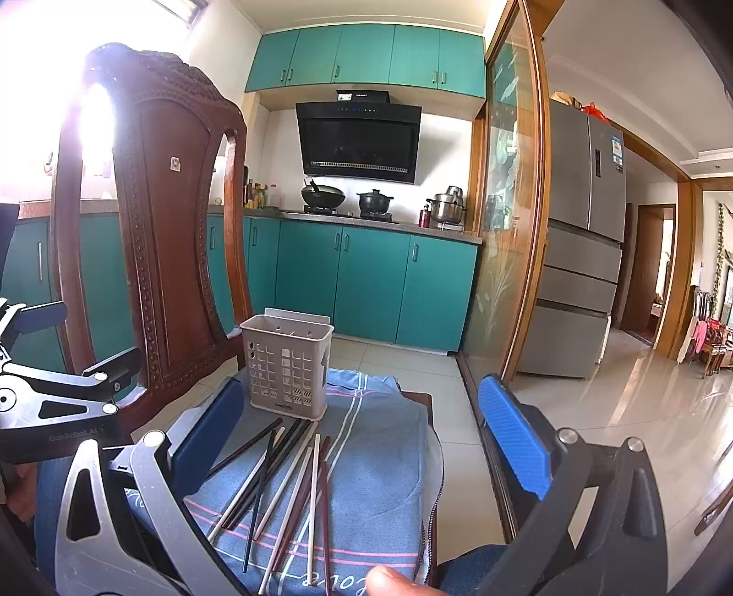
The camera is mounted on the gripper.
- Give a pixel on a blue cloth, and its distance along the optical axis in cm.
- (380, 459), 36 cm
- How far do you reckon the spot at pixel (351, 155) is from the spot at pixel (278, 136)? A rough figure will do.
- It's about 74 cm.
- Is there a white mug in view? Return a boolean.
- false
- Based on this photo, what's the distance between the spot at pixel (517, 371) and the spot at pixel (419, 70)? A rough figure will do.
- Approximately 211 cm.
